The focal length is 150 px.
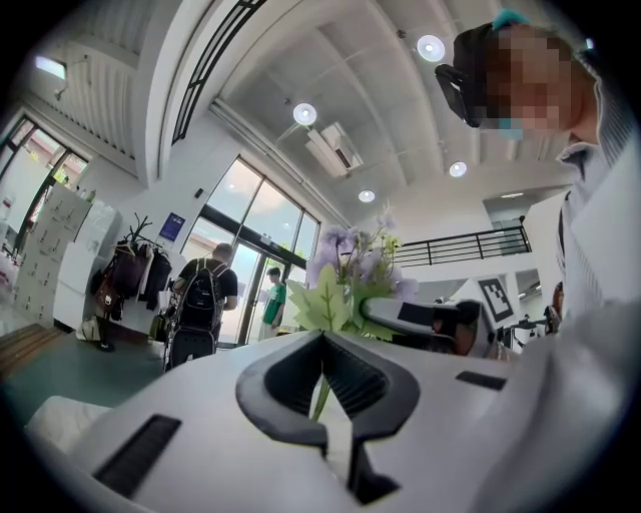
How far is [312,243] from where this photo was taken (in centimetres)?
518.3

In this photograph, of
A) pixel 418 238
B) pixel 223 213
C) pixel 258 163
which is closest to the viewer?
pixel 223 213

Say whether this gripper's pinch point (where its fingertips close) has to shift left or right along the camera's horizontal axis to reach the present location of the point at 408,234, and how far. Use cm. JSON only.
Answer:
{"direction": "right", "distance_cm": 291.8}

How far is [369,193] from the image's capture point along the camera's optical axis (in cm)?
442.3

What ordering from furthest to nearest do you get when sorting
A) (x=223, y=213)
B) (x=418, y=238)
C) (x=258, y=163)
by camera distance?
(x=418, y=238) → (x=258, y=163) → (x=223, y=213)

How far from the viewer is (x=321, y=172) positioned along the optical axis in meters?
4.88

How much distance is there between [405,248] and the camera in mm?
4418

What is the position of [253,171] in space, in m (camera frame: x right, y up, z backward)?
(-1.767, 2.326, -3.637)

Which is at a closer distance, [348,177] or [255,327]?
[255,327]

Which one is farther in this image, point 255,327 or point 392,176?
point 392,176

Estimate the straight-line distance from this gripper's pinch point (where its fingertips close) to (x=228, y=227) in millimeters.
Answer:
3545

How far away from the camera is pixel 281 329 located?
11.948ft

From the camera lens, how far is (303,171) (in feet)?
14.31

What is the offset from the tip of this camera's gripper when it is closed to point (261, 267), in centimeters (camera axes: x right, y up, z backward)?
(-138.0, -19.6, -341.6)

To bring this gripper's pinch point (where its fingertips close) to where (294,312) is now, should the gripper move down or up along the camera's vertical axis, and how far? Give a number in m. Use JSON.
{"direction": "down", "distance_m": 1.493}

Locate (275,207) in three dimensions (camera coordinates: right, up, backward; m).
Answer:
(-1.225, 1.406, -4.145)

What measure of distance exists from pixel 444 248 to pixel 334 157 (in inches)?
161.45

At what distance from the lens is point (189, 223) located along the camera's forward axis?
7.153 feet

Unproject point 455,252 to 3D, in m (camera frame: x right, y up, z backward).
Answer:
(3.950, 0.109, -3.503)

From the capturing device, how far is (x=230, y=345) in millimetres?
2674

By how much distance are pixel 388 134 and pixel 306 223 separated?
3.78 m

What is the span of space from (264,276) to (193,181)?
2.55 metres

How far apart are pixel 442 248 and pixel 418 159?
118.99 inches

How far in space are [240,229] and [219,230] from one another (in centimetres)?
46.9

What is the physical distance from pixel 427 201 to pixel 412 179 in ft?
3.56

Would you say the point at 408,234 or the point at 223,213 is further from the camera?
the point at 408,234

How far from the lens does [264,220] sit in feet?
12.42
